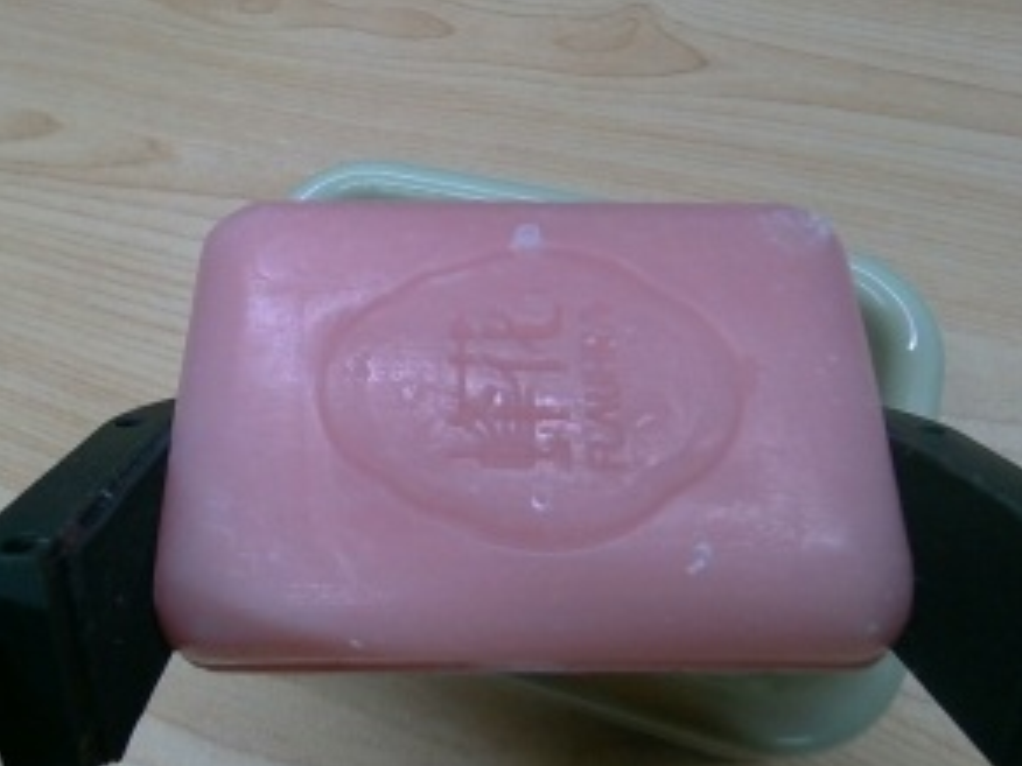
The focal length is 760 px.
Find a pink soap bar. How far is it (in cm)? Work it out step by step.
Location: (530, 445)
Endpoints: (176, 437), (883, 437)
Apparent span = 883 - 176 = 707 px
Physical span ≈ 6.9 cm
Distance from the camera = focal length * physical span / apparent span = 760 * 6.9 / 707 = 7.4 cm
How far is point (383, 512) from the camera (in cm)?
7.0
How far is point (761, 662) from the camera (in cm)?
7.0
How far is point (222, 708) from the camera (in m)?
0.145
